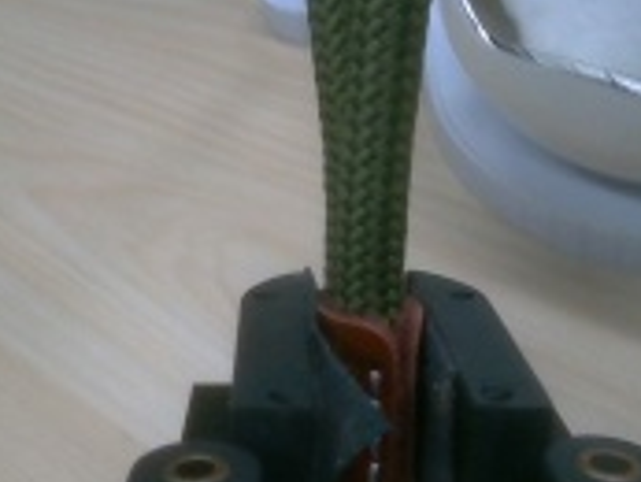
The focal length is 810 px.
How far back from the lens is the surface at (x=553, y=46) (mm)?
Approximately 199 mm
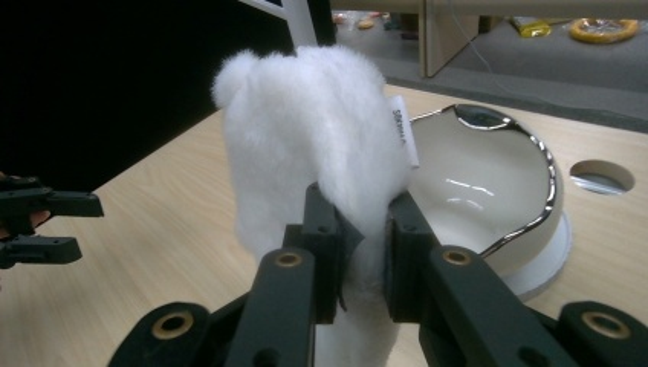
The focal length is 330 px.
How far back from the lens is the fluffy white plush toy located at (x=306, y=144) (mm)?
Approximately 98 mm
